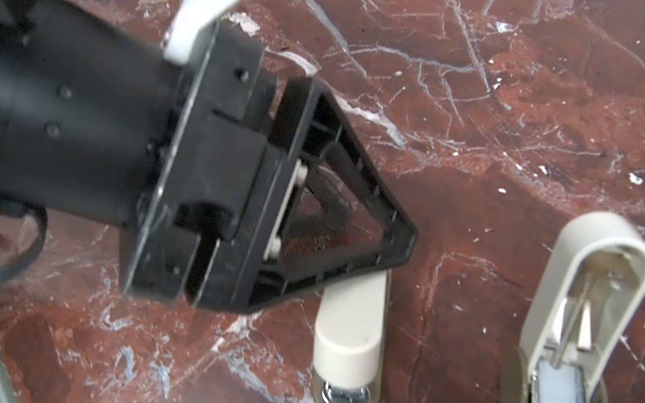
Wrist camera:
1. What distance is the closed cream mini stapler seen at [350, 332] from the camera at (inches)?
4.7 in
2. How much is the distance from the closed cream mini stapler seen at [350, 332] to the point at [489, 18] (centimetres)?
24.6 cm
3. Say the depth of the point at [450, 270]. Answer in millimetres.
193 mm
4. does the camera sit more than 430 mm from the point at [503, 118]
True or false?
False
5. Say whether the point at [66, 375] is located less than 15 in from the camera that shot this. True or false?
True
